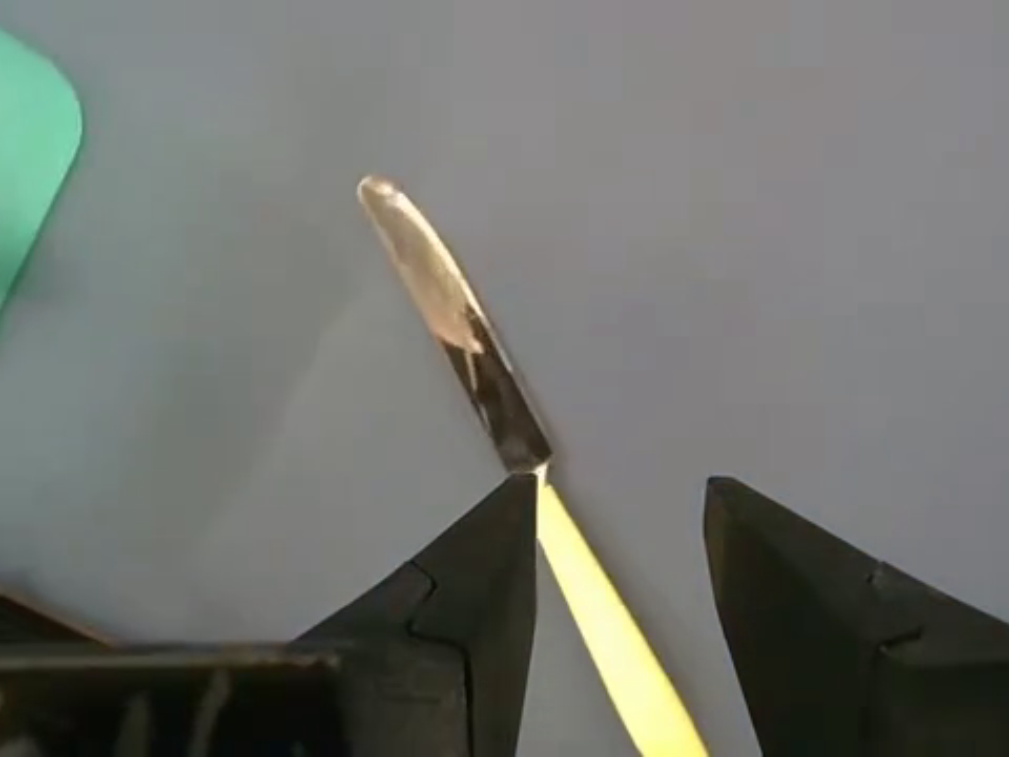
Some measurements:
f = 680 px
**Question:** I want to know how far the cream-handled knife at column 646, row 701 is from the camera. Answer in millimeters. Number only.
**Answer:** 233

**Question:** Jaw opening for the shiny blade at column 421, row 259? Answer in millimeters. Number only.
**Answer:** 17

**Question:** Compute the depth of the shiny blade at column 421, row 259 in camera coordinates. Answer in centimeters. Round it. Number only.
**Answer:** 21

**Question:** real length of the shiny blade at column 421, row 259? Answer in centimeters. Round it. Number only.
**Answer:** 10

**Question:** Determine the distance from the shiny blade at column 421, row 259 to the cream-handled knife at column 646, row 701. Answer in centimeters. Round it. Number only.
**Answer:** 17

